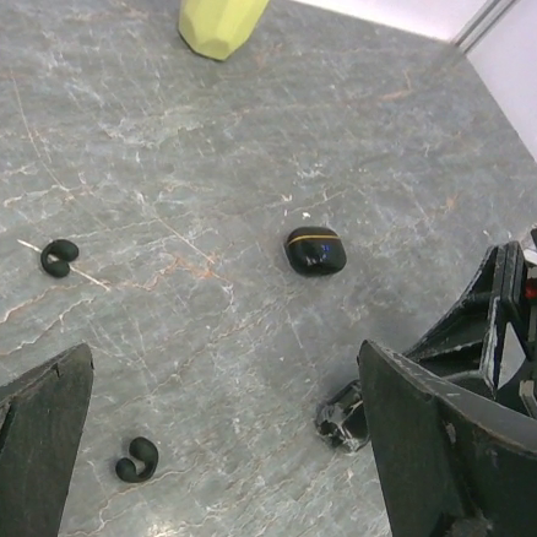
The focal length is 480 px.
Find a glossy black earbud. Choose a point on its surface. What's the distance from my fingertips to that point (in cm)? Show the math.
Where the fingertips would meet: pixel (226, 356), depth ~ 14.9 cm
Glossy black earbud: pixel (144, 450), depth ~ 28.4 cm
Ahead = object depth - fingertip depth = 28.4 - 14.9 = 13.5 cm
Right of the fingertips ~ -5.0 cm
Down from the fingertips ~ 7.3 cm
Straight-line distance = sqrt(ahead**2 + right**2 + down**2) = sqrt(13.5**2 + (-5.0)**2 + 7.3**2) = 16.1 cm
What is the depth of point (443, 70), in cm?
75.1
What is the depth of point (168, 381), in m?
0.323
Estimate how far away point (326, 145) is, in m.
0.523
